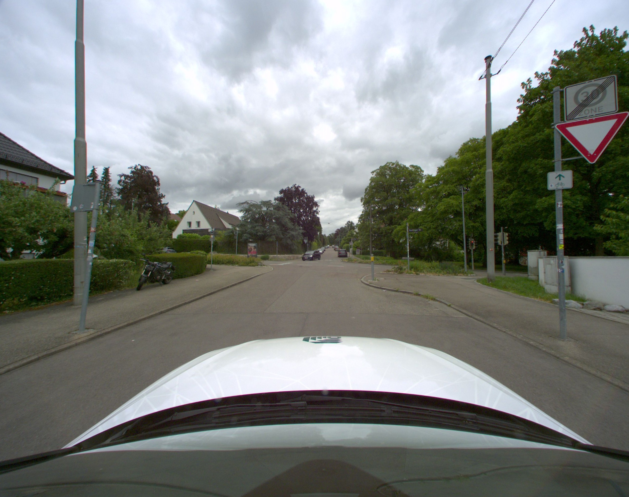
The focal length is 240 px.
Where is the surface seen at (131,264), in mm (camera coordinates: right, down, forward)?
(-7438, 672, 9342)

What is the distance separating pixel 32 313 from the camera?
5647mm

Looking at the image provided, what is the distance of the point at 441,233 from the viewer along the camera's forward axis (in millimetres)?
26040

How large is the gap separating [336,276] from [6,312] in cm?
1119

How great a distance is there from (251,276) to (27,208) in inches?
346

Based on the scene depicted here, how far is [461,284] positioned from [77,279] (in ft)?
43.9

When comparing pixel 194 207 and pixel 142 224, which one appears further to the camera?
pixel 194 207

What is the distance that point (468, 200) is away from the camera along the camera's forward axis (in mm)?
25168

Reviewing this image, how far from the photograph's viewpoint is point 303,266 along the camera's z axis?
20.4 meters

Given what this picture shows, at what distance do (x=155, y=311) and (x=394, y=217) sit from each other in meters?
40.3

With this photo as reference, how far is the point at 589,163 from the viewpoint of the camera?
381 centimetres

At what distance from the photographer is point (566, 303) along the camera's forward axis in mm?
5776

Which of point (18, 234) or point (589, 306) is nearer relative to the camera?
point (589, 306)

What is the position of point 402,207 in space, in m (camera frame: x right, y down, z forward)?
(14.33, -6.73, 40.10)

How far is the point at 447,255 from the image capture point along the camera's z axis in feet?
139

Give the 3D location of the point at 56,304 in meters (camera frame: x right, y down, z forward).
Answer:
(-7.37, 1.59, 6.61)

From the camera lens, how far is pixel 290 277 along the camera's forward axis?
12042mm

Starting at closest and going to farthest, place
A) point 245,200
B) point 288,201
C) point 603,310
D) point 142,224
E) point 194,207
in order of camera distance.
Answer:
point 603,310, point 142,224, point 245,200, point 194,207, point 288,201

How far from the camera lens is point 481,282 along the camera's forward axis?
31.6 ft

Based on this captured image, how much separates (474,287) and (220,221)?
177 ft

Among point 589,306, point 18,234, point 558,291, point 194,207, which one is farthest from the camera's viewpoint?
point 194,207

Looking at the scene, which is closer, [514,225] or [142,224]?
[142,224]

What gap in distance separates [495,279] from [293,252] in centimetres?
3659
